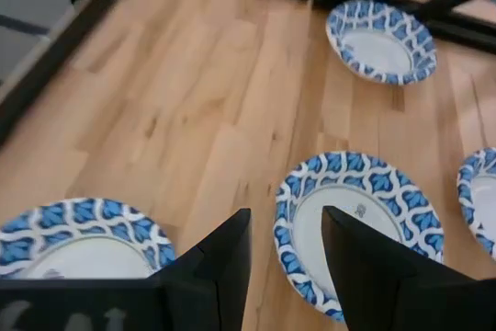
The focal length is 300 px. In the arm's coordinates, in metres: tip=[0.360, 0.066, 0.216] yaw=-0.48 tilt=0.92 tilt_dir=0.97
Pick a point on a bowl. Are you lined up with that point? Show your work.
Bowl: at (382, 218)
Going straight down, the gripper lands at: (234, 304)
Offset right in the image ≈ 0.171 m
Offset up in the image ≈ 0.097 m
Image right, in the arm's axes = (cos(yaw), sin(yaw)) = (cos(-0.48), sin(-0.48)) = (0.887, -0.462)
Image up, in the arm's axes = (-sin(yaw), cos(yaw)) = (0.462, 0.887)
Move = offset right * image right + offset up * image up = 0.171 * (0.887, -0.462) + 0.097 * (0.462, 0.887) = (0.196, 0.007) m
Goal = tip + move = (0.360, 0.066) + (0.196, 0.007) = (0.556, 0.073) m
Distance to move = sqrt(0.196^2 + 0.007^2) = 0.196 m
Lined up (within 0.02 m)? 0.196 >= 0.02, so no
